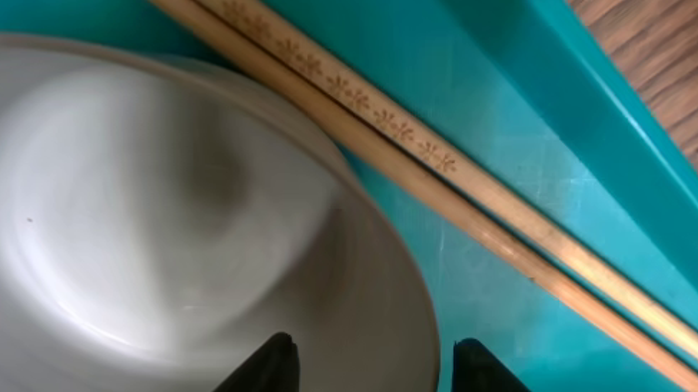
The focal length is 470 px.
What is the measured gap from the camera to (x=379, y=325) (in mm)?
115

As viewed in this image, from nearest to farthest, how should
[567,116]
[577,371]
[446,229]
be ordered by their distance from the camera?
[567,116]
[446,229]
[577,371]

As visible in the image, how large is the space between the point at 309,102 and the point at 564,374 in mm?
125

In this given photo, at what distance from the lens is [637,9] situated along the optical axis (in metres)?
0.102

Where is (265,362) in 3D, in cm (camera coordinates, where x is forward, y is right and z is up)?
(7.9, -1.4, -2.8)

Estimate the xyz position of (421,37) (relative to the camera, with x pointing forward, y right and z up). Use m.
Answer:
(0.102, 0.016, 0.035)

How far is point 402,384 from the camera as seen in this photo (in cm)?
10.1

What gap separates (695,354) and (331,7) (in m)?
0.157

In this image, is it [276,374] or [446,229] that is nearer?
[276,374]

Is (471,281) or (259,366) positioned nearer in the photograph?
(259,366)

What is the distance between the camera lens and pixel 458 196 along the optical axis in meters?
0.118

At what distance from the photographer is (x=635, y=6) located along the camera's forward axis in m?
0.101

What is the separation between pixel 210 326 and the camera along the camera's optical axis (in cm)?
14.5

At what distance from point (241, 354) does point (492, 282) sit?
80 mm

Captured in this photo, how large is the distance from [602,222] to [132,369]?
0.473 ft

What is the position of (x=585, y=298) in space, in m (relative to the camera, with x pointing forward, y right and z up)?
(0.134, 0.071, -0.031)

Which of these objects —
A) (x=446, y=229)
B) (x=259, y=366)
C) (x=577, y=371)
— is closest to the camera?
(x=259, y=366)

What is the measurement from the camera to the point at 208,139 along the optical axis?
0.114 meters

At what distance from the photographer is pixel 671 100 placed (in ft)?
0.366

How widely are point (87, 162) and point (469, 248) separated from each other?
0.332 ft

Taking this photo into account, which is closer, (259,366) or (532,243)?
(259,366)

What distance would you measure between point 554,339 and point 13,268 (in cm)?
15.7

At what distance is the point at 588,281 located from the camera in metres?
0.132
